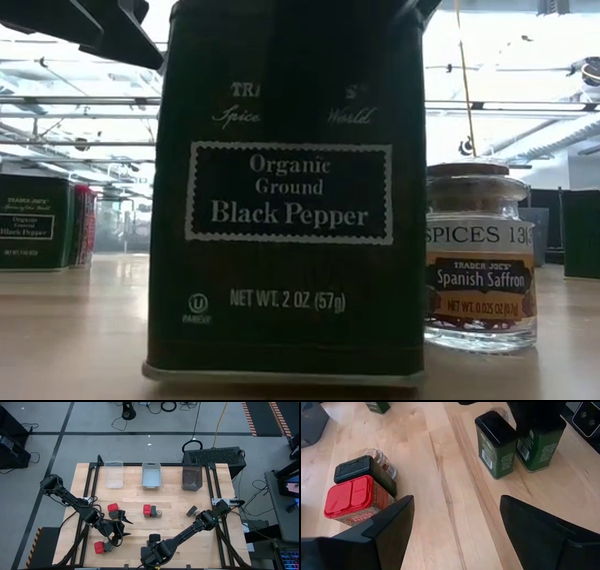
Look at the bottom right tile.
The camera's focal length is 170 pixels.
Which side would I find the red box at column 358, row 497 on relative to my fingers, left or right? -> left
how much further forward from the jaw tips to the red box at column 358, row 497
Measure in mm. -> 92
